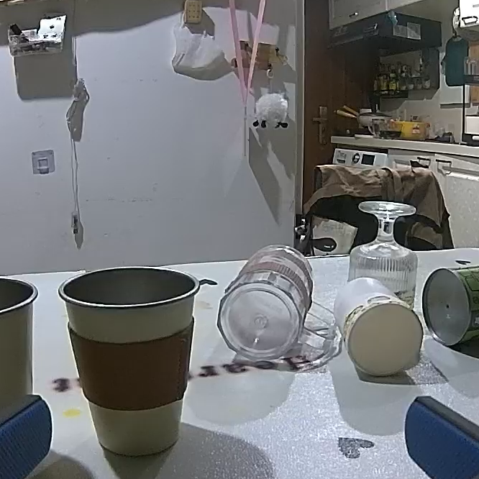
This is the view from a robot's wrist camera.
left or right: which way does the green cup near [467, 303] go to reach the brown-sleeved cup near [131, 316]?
left
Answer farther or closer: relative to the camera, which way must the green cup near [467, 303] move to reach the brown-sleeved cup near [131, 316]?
closer
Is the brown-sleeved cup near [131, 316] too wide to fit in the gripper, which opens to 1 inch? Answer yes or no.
yes
